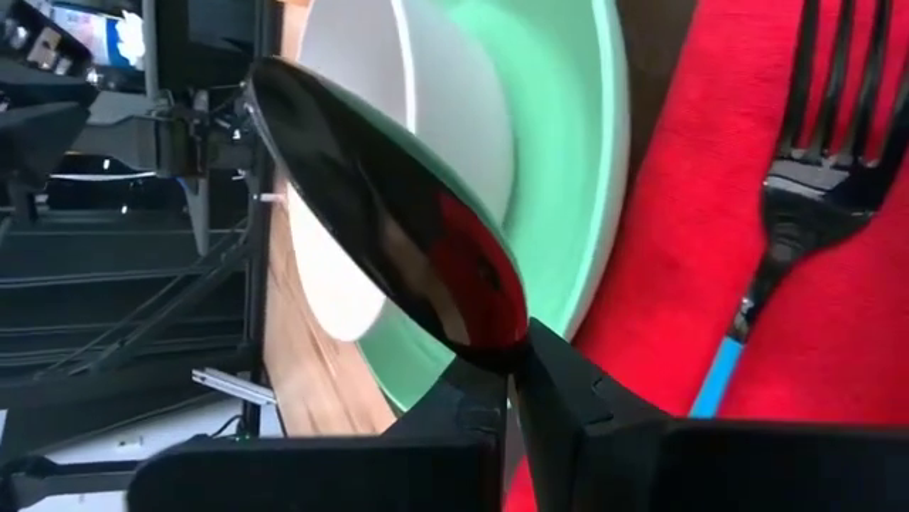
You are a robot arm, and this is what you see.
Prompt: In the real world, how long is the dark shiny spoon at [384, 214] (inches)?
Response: 2.7

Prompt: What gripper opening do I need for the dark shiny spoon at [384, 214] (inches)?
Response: 0.9

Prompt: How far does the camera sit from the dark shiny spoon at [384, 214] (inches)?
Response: 2.9

